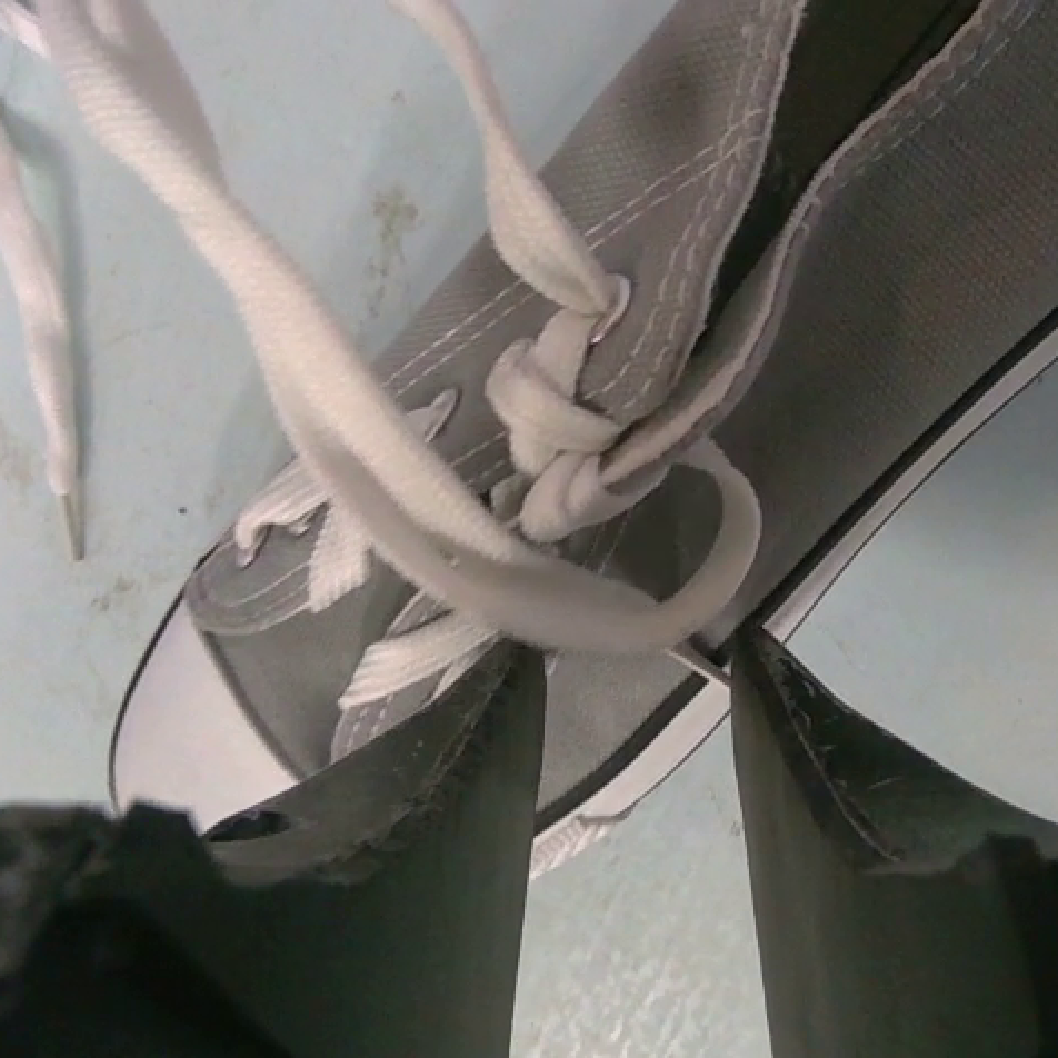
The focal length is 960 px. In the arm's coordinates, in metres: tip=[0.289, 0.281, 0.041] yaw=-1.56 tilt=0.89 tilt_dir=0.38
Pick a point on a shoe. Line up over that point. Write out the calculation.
Shoe: at (874, 187)
Spot straight below the gripper: (632, 649)
Offset right in the picture ≈ 0.040 m
Offset up in the picture ≈ 0.063 m
Picture right, in the arm's axes = (cos(yaw), sin(yaw)) = (cos(-1.56), sin(-1.56)) = (0.011, -1.000)
Picture up, in the arm's axes = (-sin(yaw), cos(yaw)) = (1.000, 0.011)
Move = offset right × picture right + offset up × picture up = 0.040 × (0.011, -1.000) + 0.063 × (1.000, 0.011) = (0.063, -0.039) m
Goal = tip + move = (0.289, 0.281) + (0.063, -0.039) = (0.352, 0.242) m
Length of the move = √(0.063² + (-0.039)²) = 0.074 m
Lined up before moving (within 0.02 m)? 0.074 ≥ 0.02, so no
